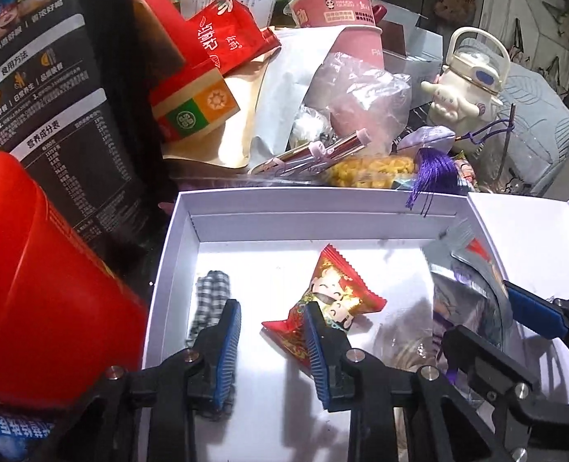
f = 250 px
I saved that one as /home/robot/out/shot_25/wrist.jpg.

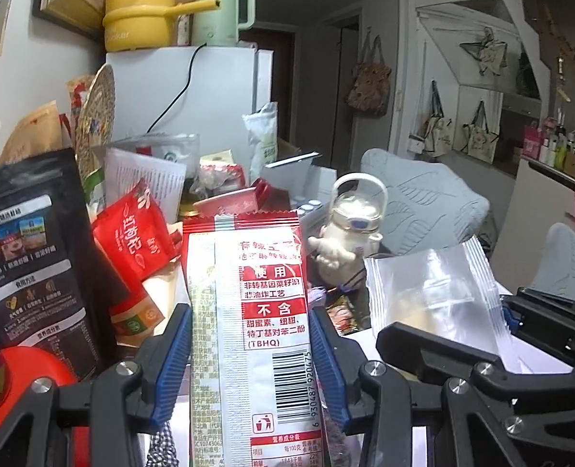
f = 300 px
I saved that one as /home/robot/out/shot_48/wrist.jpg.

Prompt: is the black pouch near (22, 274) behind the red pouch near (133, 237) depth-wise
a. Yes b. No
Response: b. No

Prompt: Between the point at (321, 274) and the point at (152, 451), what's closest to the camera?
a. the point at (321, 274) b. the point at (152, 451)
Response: b. the point at (152, 451)

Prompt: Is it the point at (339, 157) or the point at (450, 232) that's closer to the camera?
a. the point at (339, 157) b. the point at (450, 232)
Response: b. the point at (450, 232)

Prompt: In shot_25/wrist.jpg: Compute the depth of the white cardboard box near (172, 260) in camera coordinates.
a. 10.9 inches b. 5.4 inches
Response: b. 5.4 inches

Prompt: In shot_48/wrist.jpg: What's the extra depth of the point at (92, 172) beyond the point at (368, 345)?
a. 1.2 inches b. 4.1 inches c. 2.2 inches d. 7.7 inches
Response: b. 4.1 inches

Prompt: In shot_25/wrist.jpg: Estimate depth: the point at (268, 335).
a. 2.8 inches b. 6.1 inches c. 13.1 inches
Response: b. 6.1 inches

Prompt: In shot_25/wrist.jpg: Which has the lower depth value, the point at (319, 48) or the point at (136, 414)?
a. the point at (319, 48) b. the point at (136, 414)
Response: b. the point at (136, 414)

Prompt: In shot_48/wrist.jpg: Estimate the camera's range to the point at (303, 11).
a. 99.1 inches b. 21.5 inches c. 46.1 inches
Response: a. 99.1 inches

